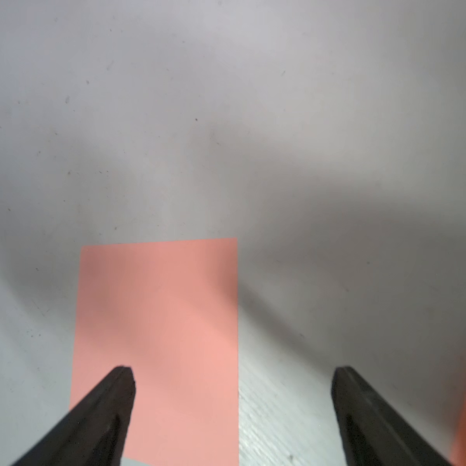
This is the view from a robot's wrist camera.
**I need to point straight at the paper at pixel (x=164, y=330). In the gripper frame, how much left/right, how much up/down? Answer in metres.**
Shift 0.040 m to the left and 0.030 m down.

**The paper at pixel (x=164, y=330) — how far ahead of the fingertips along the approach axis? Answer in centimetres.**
5.1 cm more.

